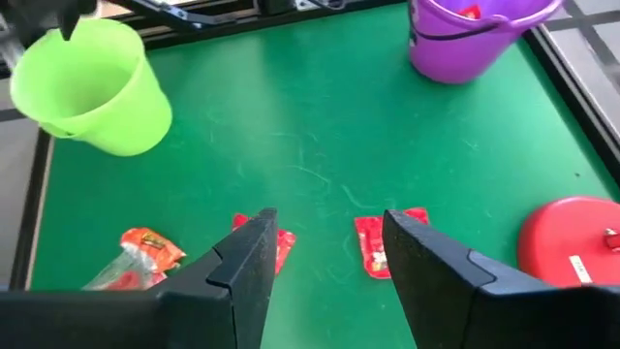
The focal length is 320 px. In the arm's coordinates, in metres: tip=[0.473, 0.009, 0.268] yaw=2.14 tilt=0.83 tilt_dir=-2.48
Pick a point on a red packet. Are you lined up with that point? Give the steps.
Red packet: at (369, 224)
Going straight down, the gripper lands at: (342, 298)
Error right in the picture: about 0.035 m
Error up in the picture: about 0.081 m
Picture right, in the arm's axes = (cos(yaw), sin(yaw)) = (cos(2.14), sin(2.14)) = (-0.539, 0.842)
Picture up, in the arm's axes = (-sin(yaw), cos(yaw)) = (-0.842, -0.539)
Move = error right * picture right + error up * picture up = 0.035 * (-0.539, 0.842) + 0.081 * (-0.842, -0.539) = (-0.087, -0.014) m
Goal = tip + move = (0.473, 0.009) + (-0.087, -0.014) = (0.386, -0.005) m
Distance to move = sqrt((-0.087)^2 + (-0.014)^2) = 0.088 m
Lined up (within 0.02 m)? 0.088 >= 0.02, so no
